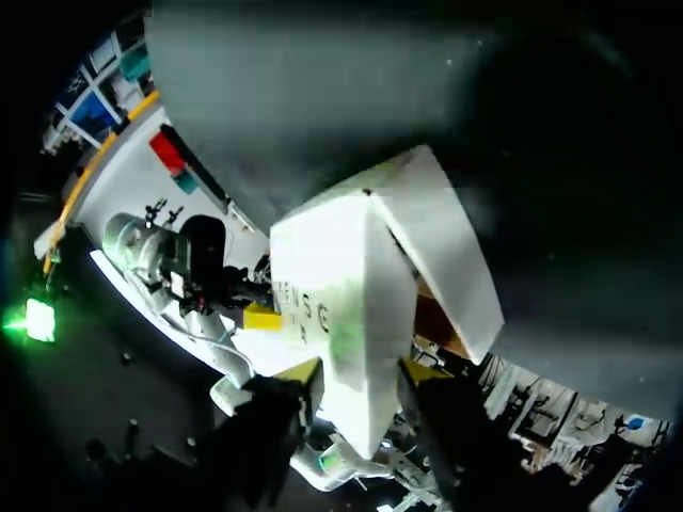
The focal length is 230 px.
Between pixel (312, 156) and pixel (302, 166), the lens is nearest to pixel (312, 156).
Along the camera's viewing axis, pixel (273, 102) is 114 mm out.
Along the camera's viewing axis, pixel (278, 108) is 118 mm out.
In this image, the depth of pixel (206, 425) is roughly 2223 mm.
